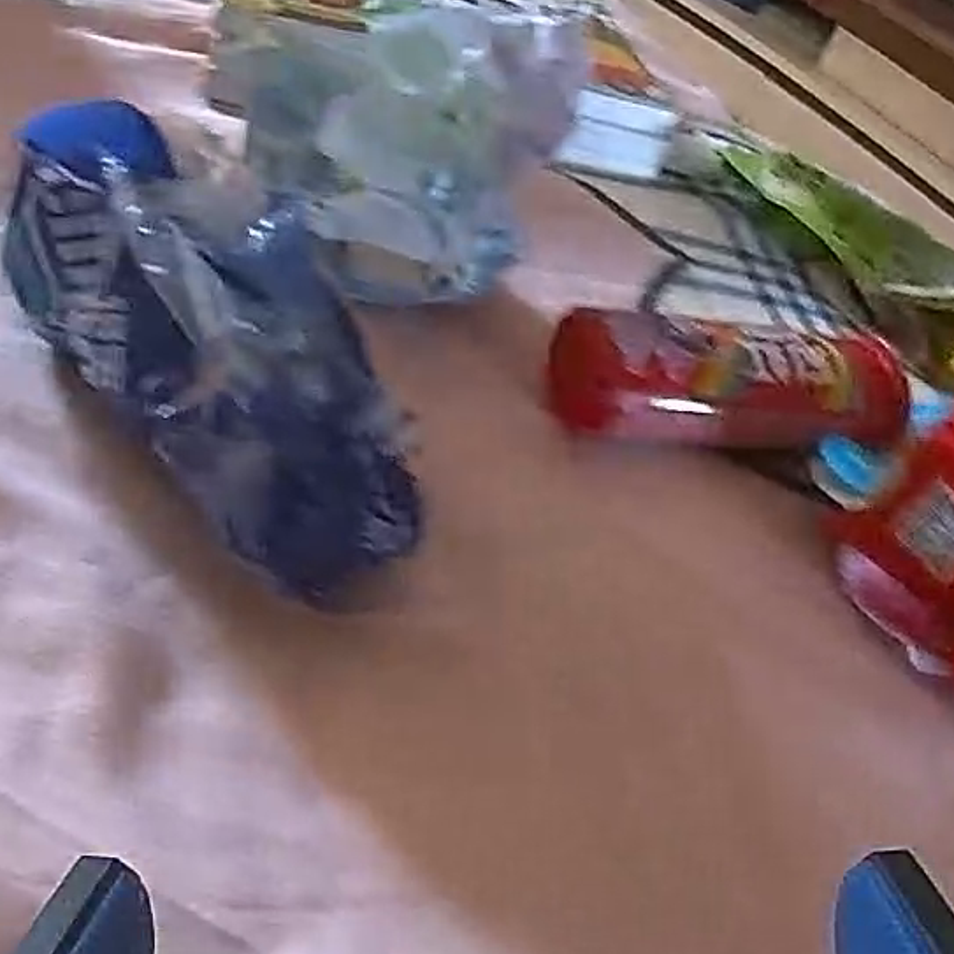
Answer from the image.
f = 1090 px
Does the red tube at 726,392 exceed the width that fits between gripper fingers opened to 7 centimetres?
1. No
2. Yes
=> 1.
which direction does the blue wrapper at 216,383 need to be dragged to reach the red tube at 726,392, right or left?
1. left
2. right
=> 2.
